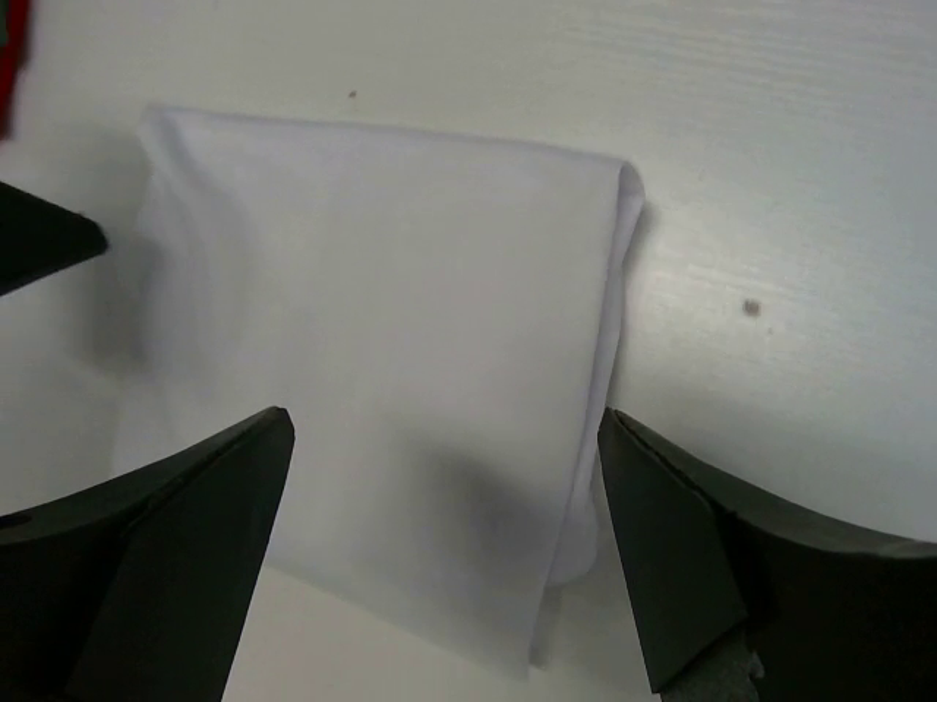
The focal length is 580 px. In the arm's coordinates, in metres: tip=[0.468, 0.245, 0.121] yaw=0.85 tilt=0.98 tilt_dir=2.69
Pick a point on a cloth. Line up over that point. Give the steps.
Cloth: at (412, 288)
Going straight down, the gripper lands at: (542, 408)
Offset right in the image ≈ -0.062 m
Offset up in the image ≈ 0.055 m
Image right, in the arm's axes = (cos(yaw), sin(yaw)) = (cos(0.85), sin(0.85)) = (0.660, 0.751)
Image up, in the arm's axes = (-sin(yaw), cos(yaw)) = (-0.751, 0.660)
Move = offset right × image right + offset up × image up = -0.062 × (0.660, 0.751) + 0.055 × (-0.751, 0.660) = (-0.082, -0.010) m
Target = tip + move = (0.468, 0.245) + (-0.082, -0.010) = (0.386, 0.235) m
Length of the move = √((-0.082)² + (-0.010)²) = 0.083 m
Already lined up (within 0.02 m)? 0.083 ≥ 0.02, so no
